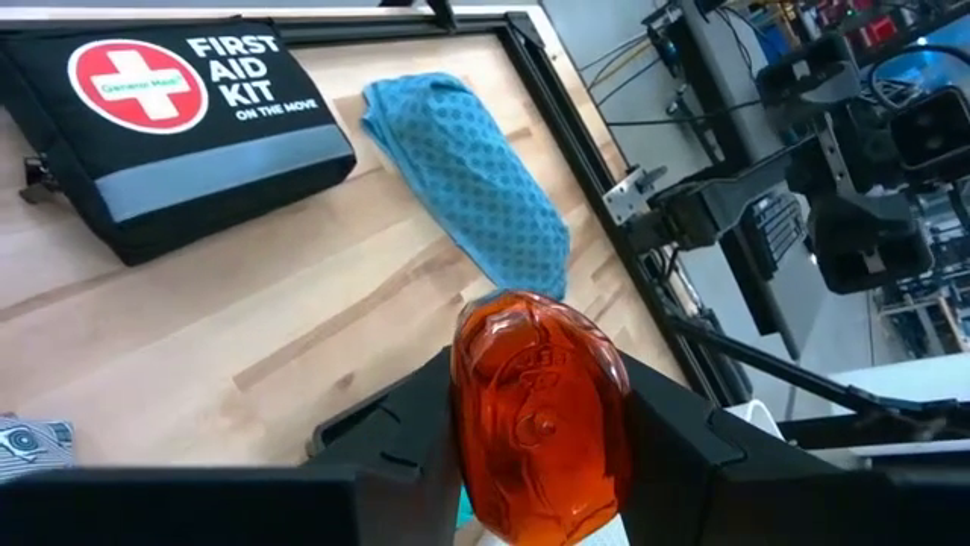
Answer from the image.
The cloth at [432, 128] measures 103 mm across.
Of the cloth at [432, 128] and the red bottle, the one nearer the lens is the red bottle.
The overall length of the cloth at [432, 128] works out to 297 mm.
